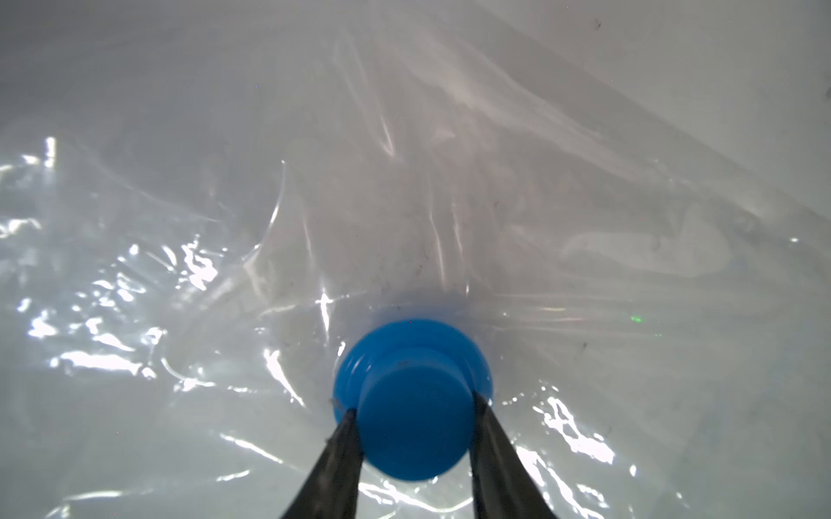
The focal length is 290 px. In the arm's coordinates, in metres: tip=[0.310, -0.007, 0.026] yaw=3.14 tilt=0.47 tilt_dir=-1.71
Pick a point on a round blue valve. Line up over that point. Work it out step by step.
Round blue valve: pixel (425, 431)
Spot straight below the gripper: (414, 418)
Gap right in the image ≈ 0.002 m
Gap up in the image ≈ 0.003 m
Image right, in the arm's axes = (cos(yaw), sin(yaw)) = (cos(3.14), sin(3.14)) = (-1.000, 0.002)
Image up, in the arm's axes = (-sin(yaw), cos(yaw)) = (-0.002, -1.000)
Move = gap right * image right + gap up * image up = 0.002 * (-1.000, 0.002) + 0.003 * (-0.002, -1.000) = (-0.002, -0.003) m
Goal = tip + move = (0.310, -0.007) + (-0.002, -0.003) = (0.308, -0.010) m
Length of the move = sqrt((-0.002)^2 + (-0.003)^2) = 0.004 m
Already lined up (within 0.02 m)? 0.004 < 0.02, so yes
